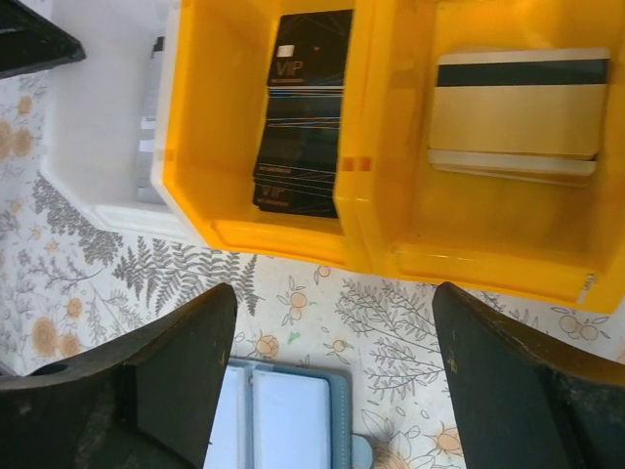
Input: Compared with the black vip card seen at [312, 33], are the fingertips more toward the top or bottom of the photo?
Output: bottom
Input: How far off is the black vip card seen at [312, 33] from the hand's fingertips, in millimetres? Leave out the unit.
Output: 209
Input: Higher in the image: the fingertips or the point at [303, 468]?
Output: the fingertips
